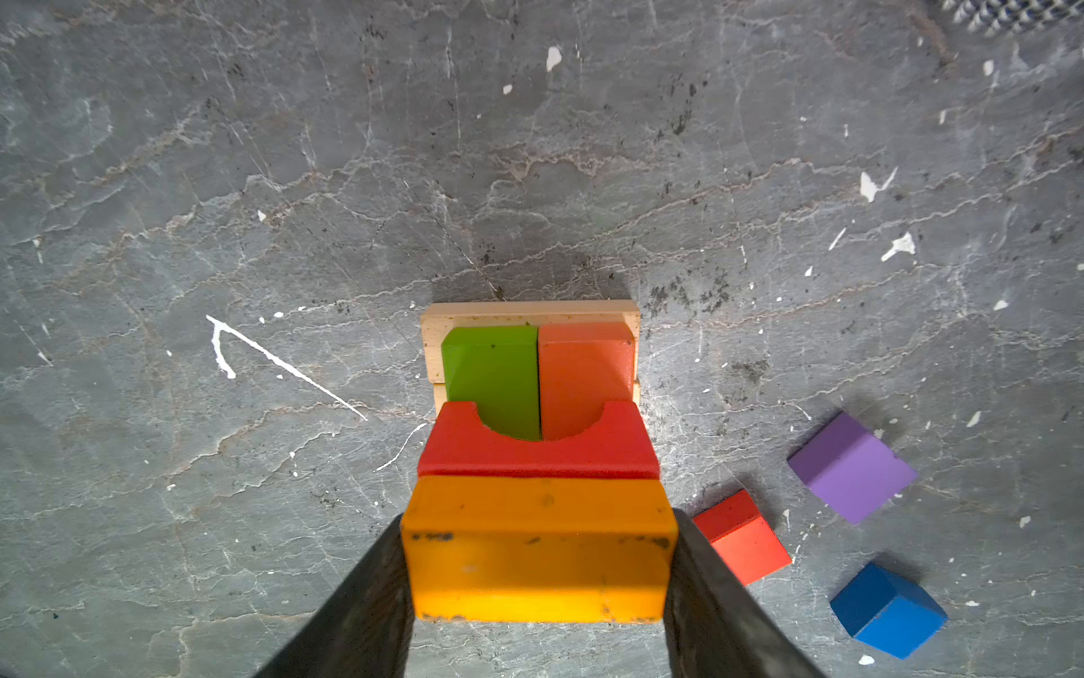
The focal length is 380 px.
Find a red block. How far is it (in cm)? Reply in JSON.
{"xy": [731, 524], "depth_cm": 15.6}
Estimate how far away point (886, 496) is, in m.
0.147
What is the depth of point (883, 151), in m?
0.123
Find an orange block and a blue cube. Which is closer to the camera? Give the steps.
Orange block: at (585, 354), depth ~ 11.6 cm
Blue cube: at (886, 611), depth ~ 16.5 cm
Compare the depths: 11.6 < 16.5
Closer: orange block
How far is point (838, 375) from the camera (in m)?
0.148
